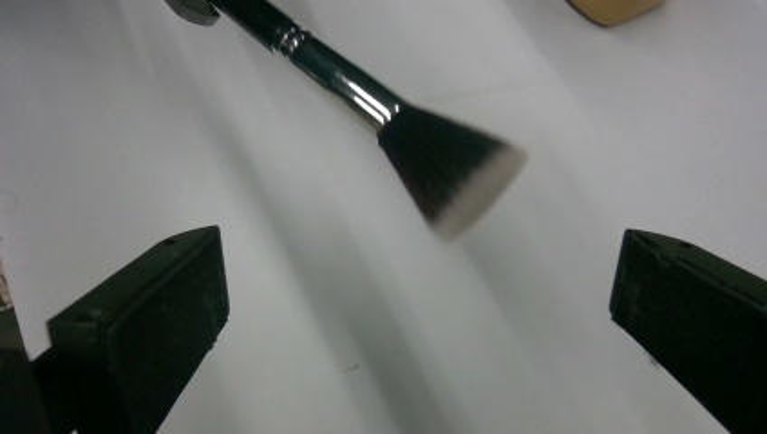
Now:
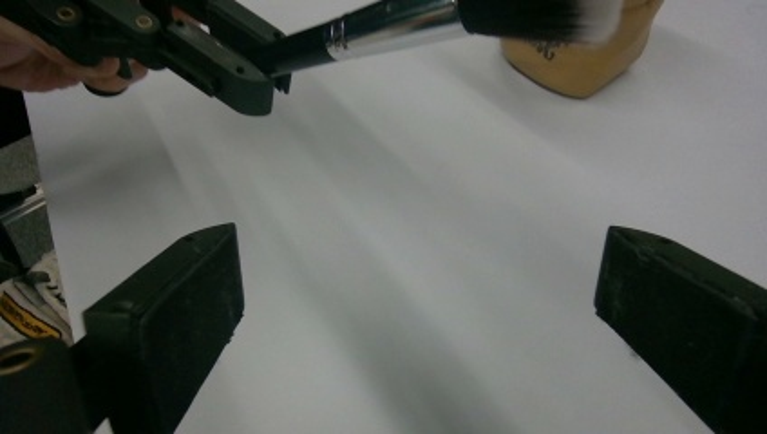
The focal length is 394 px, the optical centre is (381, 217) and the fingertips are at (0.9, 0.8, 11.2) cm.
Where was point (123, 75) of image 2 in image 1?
out of view
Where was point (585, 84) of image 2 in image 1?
[612, 12]
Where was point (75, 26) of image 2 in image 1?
out of view
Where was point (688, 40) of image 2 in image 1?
out of view
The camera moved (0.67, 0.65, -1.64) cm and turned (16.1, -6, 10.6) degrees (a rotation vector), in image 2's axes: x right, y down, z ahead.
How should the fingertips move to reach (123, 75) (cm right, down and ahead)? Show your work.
Match in image 1: out of view, so can't triangulate
Estimated depth ≈ 18.0 cm
Right of the camera ≈ -11.9 cm
Down from the camera ≈ -6.6 cm
Offset = (right, down, depth) − fingertips = (-11.9, -6.6, 18.0) − (0.9, 0.8, 11.2) = (-12.8, -7.4, 6.8) cm
Between the fingers? no
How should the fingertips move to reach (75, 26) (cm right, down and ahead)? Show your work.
Match in image 1: out of view, so can't triangulate
Estimated depth ≈ 13.1 cm
Right of the camera = (x − centre x) × depth / focal length = (75 − 381) × 13.1 / 394 = -10.2 cm
Down from the camera = (y − centre y) × depth / focal length = (26 − 217) × 13.1 / 394 = -6.4 cm
Offset = (right, down, depth) − fingertips = (-10.2, -6.4, 13.1) − (0.9, 0.8, 11.2) = (-11.1, -7.2, 1.9) cm
Between the fingers? no
